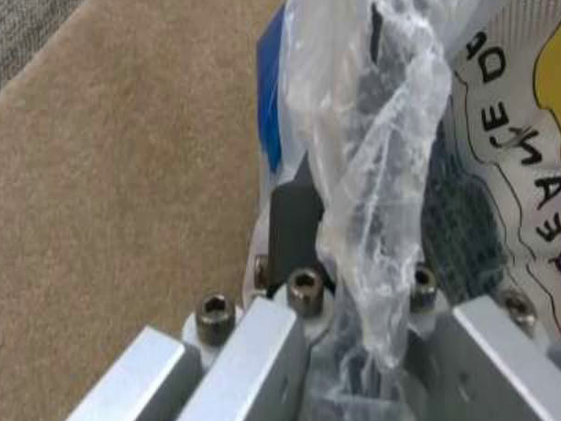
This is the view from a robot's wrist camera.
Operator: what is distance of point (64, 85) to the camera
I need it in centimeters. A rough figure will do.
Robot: Around 39 centimeters.
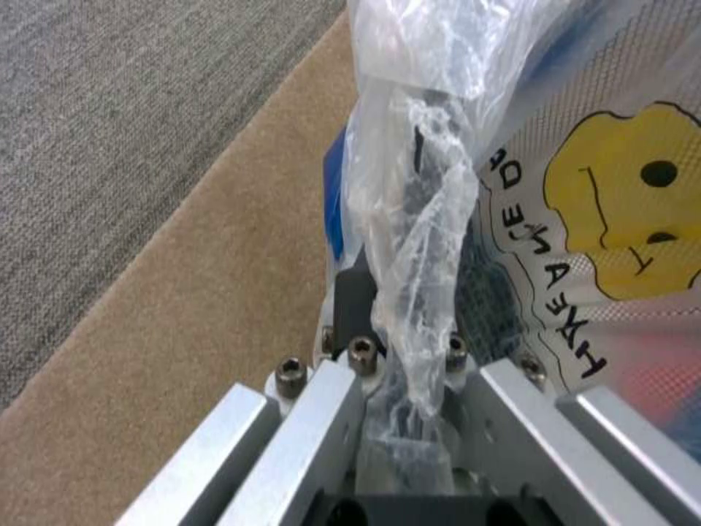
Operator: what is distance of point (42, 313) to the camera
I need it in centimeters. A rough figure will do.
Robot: Around 34 centimeters.
